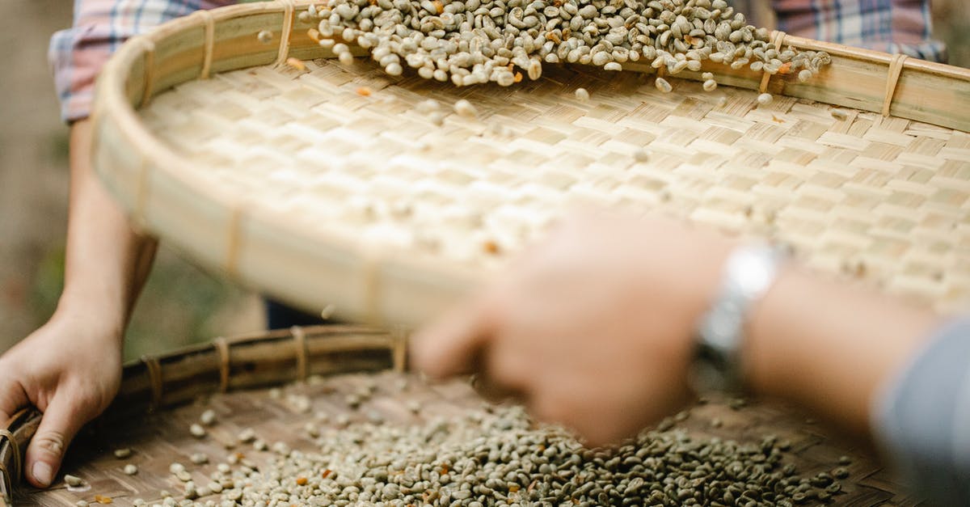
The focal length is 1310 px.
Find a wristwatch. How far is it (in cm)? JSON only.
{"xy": [731, 318], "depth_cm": 49.1}
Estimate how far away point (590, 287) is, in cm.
50.1
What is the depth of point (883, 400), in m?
0.478
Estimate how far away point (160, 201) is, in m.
0.561
